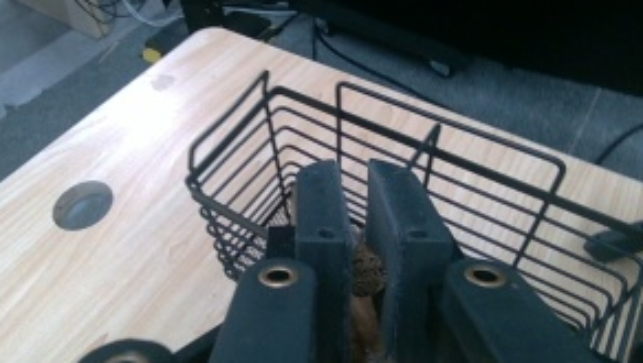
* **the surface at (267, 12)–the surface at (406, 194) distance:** 158 centimetres
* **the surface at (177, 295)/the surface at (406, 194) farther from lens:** the surface at (177, 295)
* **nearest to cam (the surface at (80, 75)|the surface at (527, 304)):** the surface at (527, 304)
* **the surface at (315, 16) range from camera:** 143 centimetres
